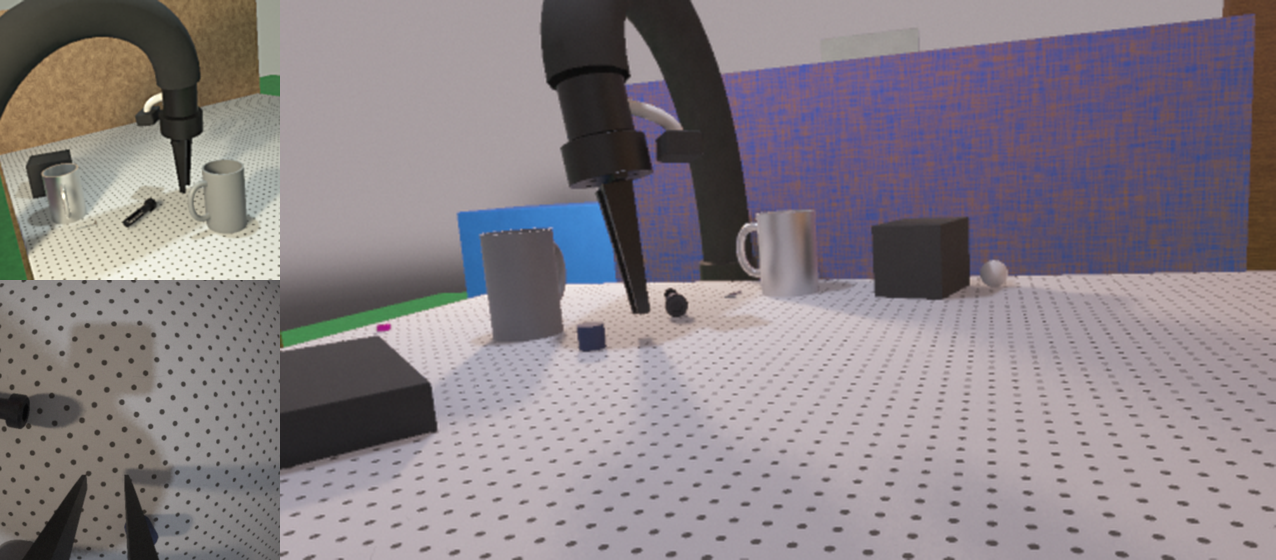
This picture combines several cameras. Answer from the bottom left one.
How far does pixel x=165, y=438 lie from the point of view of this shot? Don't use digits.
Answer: Seventeen centimetres.
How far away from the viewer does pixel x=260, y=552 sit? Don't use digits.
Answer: Twenty-two centimetres.
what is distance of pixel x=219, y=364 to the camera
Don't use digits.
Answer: Eighteen centimetres.
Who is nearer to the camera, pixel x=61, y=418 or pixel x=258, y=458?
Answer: Pixel x=61, y=418.
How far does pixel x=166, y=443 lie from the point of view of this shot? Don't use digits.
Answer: Seventeen centimetres.
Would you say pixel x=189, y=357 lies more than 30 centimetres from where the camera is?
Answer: No.
